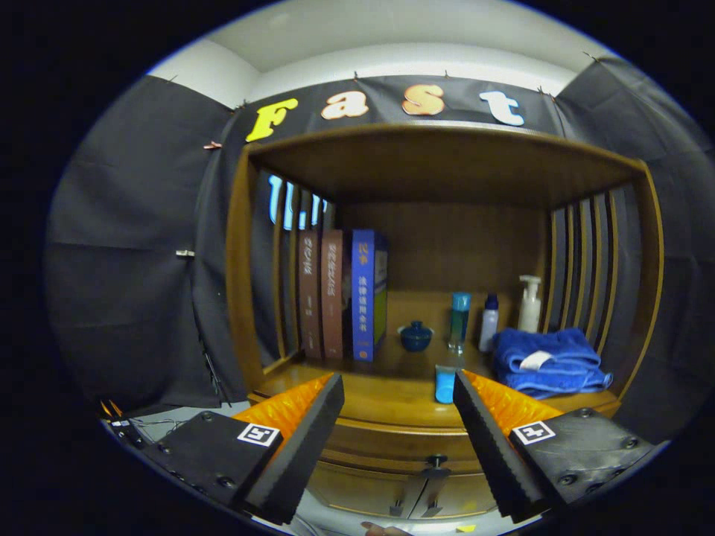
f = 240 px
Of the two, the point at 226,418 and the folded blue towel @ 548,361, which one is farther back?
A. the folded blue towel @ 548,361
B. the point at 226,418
A. the folded blue towel @ 548,361
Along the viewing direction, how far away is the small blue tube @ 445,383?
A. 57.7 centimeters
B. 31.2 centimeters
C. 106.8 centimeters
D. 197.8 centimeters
B. 31.2 centimeters
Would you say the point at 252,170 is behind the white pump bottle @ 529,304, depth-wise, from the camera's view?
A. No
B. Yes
A. No
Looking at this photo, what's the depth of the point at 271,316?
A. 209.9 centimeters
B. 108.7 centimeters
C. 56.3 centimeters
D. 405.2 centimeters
B. 108.7 centimeters
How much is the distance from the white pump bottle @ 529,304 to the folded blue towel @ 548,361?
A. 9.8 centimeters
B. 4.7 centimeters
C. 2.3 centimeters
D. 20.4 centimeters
D. 20.4 centimeters
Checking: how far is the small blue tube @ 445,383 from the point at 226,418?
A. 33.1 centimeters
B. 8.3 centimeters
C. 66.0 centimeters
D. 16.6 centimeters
A. 33.1 centimeters
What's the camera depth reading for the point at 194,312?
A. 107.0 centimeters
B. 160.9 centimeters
A. 107.0 centimeters
